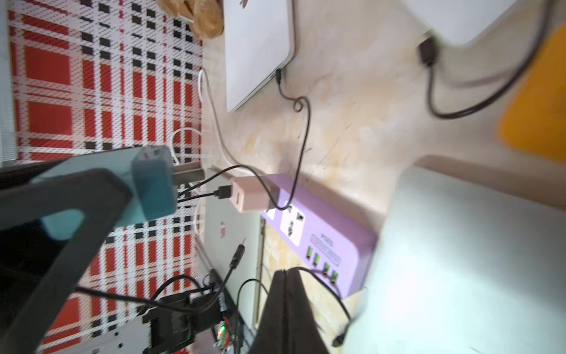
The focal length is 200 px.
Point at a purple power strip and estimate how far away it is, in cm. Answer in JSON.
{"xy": [331, 242], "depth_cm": 16.6}
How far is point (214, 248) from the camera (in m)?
0.497
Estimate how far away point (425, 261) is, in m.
0.126
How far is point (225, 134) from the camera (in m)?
0.451
